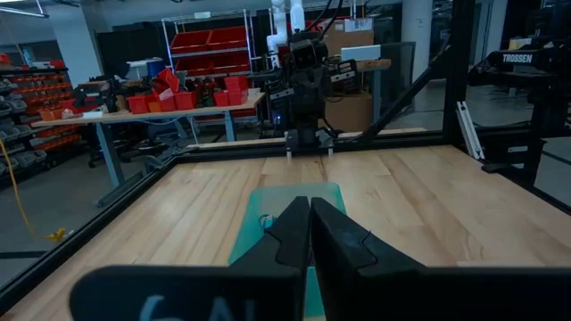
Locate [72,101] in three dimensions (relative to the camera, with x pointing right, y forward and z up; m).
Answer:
(-1.902, 2.529, 0.549)

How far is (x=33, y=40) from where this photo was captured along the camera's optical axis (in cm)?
453.2

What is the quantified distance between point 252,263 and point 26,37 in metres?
6.38

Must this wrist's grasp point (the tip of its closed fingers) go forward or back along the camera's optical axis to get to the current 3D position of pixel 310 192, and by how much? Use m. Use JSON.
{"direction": "forward", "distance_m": 0.325}

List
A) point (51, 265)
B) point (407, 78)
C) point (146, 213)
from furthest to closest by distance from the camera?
point (407, 78)
point (146, 213)
point (51, 265)

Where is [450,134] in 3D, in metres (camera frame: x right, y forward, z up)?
(0.408, 0.722, 0.073)

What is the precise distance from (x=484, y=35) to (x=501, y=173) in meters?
5.46

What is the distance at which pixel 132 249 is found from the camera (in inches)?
16.70

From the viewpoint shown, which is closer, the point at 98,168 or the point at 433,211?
the point at 433,211

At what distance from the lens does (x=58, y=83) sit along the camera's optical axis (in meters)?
3.99

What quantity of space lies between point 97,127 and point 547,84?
3.05 metres

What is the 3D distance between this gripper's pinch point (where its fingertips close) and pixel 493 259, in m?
0.34

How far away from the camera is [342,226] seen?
79 millimetres

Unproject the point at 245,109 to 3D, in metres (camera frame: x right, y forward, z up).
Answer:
(-0.307, 2.124, 0.397)

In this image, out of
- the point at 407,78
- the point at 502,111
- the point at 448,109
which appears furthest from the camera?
the point at 502,111

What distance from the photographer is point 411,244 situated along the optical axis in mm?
377

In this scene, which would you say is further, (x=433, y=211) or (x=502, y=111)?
(x=502, y=111)

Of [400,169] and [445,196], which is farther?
[400,169]

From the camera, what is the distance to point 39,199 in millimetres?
2852

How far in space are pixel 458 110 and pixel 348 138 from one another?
27.0cm

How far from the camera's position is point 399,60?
2581 mm

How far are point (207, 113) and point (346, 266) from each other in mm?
2239

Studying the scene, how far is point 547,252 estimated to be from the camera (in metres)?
0.34

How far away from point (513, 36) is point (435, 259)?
235.04 inches

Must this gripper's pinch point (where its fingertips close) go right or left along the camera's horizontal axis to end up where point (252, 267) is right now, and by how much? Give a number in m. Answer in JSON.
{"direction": "left", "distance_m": 0.017}

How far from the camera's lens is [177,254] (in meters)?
0.40

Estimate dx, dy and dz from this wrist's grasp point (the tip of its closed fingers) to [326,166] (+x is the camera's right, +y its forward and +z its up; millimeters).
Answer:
(79, 561, 12)
